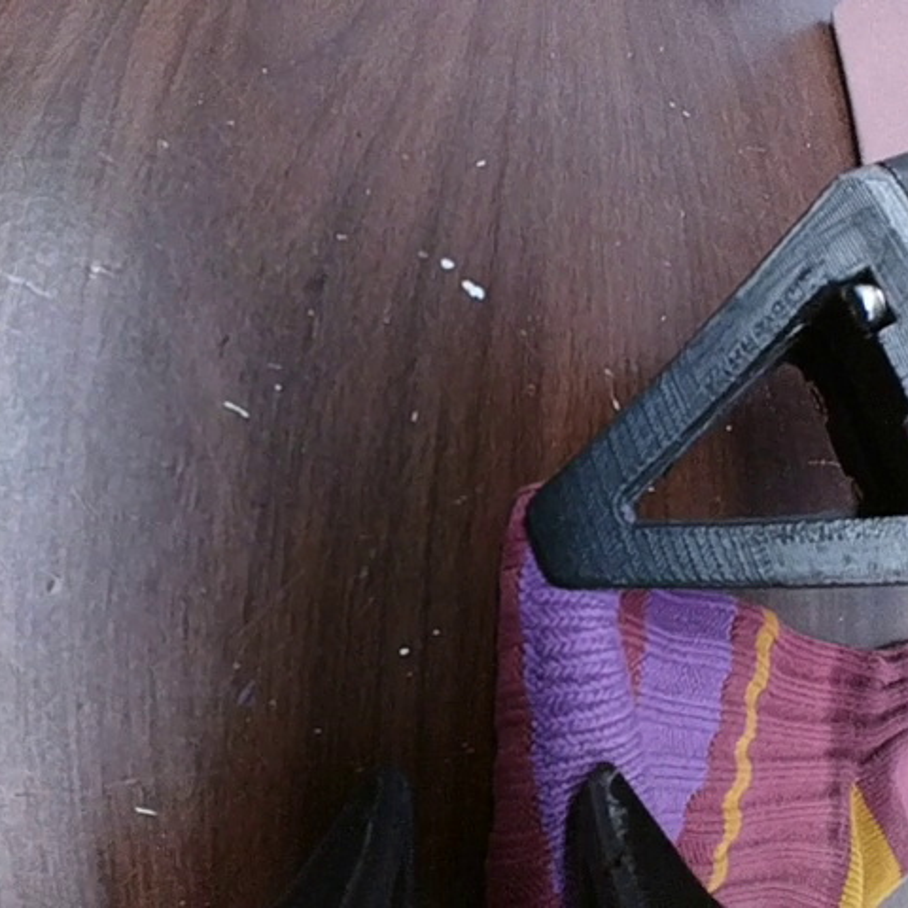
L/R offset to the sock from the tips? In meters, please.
right 0.074 metres
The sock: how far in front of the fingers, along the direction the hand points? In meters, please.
about 0.029 metres
